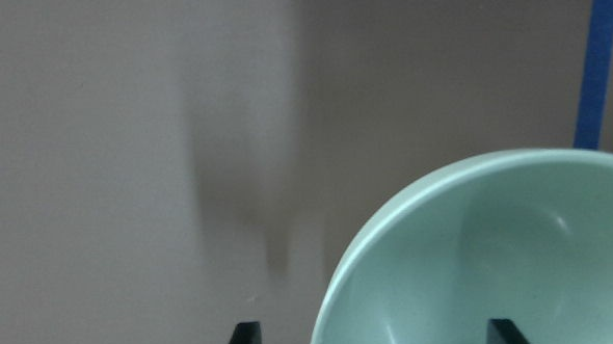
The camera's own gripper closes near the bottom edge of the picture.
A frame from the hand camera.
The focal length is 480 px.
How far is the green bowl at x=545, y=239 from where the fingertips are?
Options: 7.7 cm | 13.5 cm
7.7 cm
